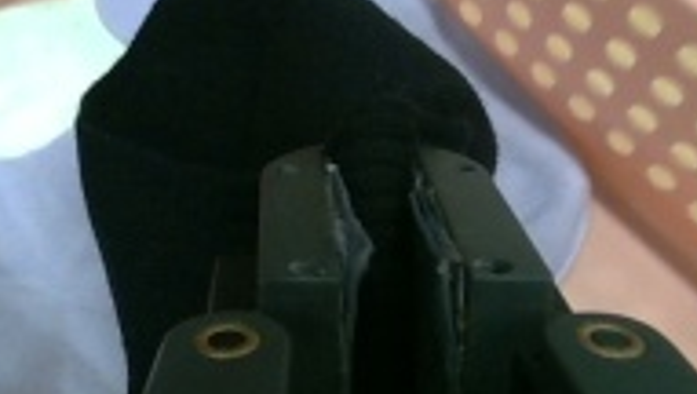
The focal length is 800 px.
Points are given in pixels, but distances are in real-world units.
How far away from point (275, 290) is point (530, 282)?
24 millimetres

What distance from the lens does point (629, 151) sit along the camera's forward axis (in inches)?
9.25

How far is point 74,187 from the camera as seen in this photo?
0.776 feet

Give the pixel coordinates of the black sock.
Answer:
[235, 78]

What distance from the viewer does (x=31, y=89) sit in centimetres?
25.5

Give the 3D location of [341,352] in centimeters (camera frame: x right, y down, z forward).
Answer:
(-0.1, 1.5, 7.8)

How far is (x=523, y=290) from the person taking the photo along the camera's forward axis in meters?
0.077

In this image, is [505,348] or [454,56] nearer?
[505,348]

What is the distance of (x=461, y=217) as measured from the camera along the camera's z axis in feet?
0.289

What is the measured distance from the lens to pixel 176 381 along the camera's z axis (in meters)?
0.064

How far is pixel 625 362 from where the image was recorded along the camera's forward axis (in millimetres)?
68

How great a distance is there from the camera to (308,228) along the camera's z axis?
0.285 feet

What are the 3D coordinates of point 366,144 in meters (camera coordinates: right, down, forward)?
(0.002, -0.008, 0.112)

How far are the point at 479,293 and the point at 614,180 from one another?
0.185 m

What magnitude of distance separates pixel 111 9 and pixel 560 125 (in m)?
0.154

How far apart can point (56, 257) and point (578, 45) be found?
0.159m
